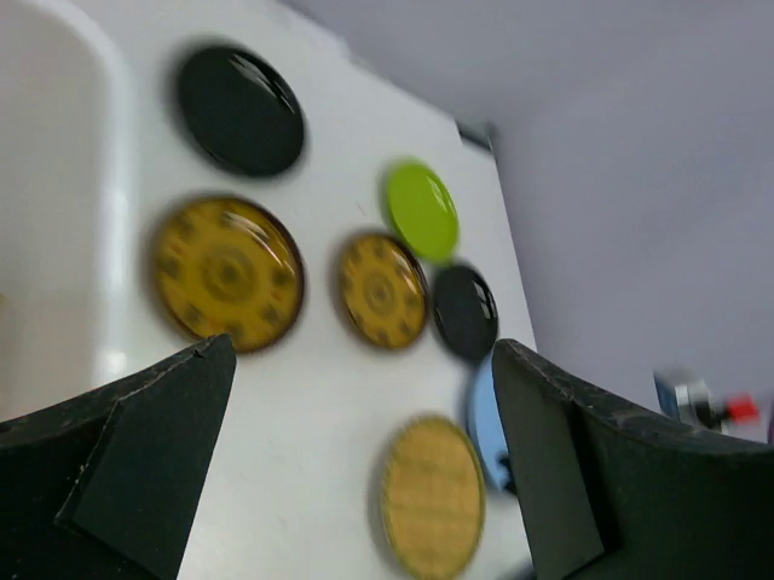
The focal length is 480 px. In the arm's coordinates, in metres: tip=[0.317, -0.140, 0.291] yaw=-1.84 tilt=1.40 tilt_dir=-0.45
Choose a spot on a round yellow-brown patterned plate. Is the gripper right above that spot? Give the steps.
Round yellow-brown patterned plate: at (226, 260)
Going straight down, the gripper lands at: (84, 433)
Error right in the picture ≈ 0.078 m
Error up in the picture ≈ 0.162 m
Picture right, in the arm's axes = (cos(yaw), sin(yaw)) = (cos(-1.84), sin(-1.84)) = (-0.266, -0.964)
Picture up, in the arm's axes = (-sin(yaw), cos(yaw)) = (0.964, -0.266)
Move = error right × picture right + error up × picture up = 0.078 × (-0.266, -0.964) + 0.162 × (0.964, -0.266) = (0.135, -0.118) m
New position = tip + move = (0.317, -0.140) + (0.135, -0.118) = (0.452, -0.258) m
Length of the move = √(0.135² + (-0.118)²) = 0.179 m
Lined up (within 0.02 m)? 0.179 ≥ 0.02, so no
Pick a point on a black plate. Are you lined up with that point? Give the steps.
Black plate: at (240, 109)
Going straight down, the gripper lands at: (84, 433)
Error right in the picture ≈ 0.058 m
Error up in the picture ≈ 0.324 m
Picture right, in the arm's axes = (cos(yaw), sin(yaw)) = (cos(-1.84), sin(-1.84)) = (-0.266, -0.964)
Picture up, in the arm's axes = (-sin(yaw), cos(yaw)) = (0.964, -0.266)
Move = error right × picture right + error up × picture up = 0.058 × (-0.266, -0.964) + 0.324 × (0.964, -0.266) = (0.297, -0.142) m
New position = tip + move = (0.317, -0.140) + (0.297, -0.142) = (0.614, -0.282) m
Length of the move = √(0.297² + (-0.142)²) = 0.329 m
Lined up (within 0.02 m)? 0.329 ≥ 0.02, so no
